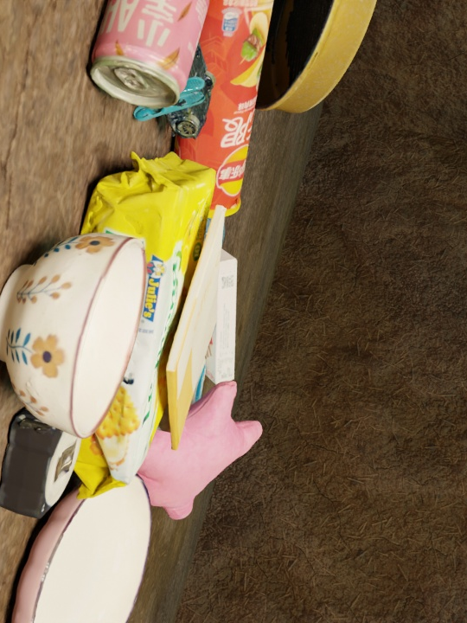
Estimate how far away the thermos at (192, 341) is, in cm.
76.9
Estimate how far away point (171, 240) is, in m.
0.561
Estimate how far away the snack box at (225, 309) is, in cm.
91.6
